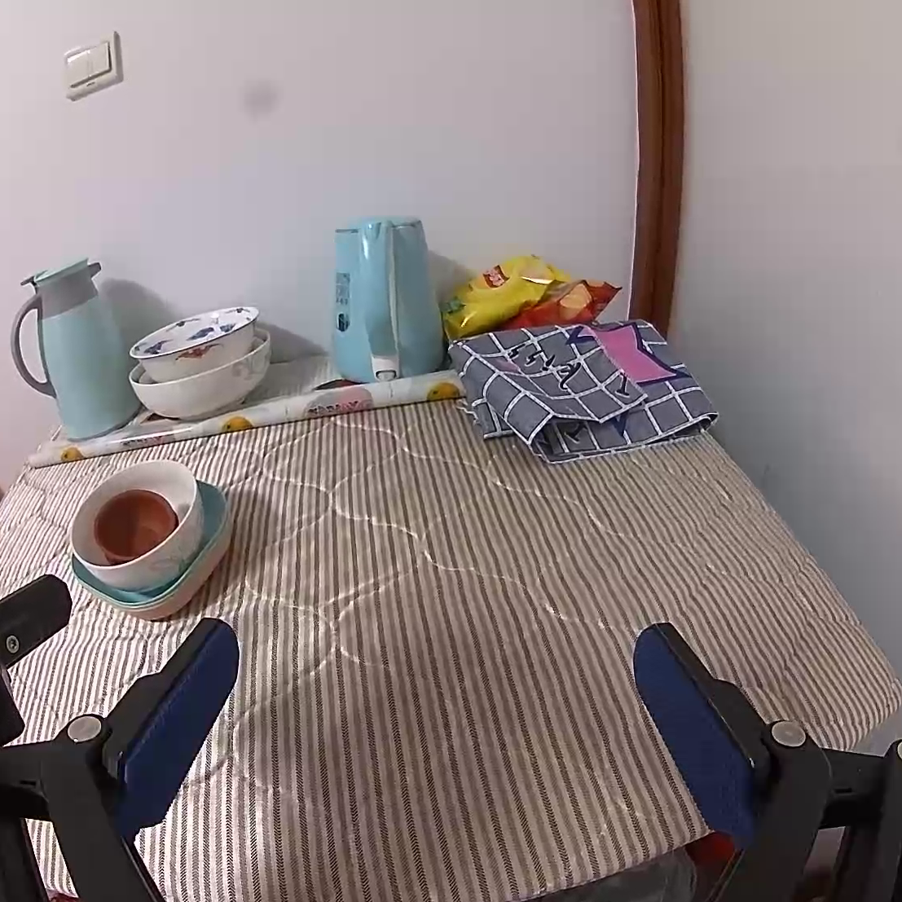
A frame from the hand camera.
### the jug @ column 388, row 332 how wide
Give it in centimetres.
Approximately 12.1 cm

### How far would I have to move to get from the striped cloth @ column 433, row 733 to the brown bowl @ column 130, row 523 in a straight line, in centimetres?
Approximately 28.8 cm

### Depth of the white bowl @ column 171, row 479 from the viewer, in centimetres?
Approximately 38.4 cm

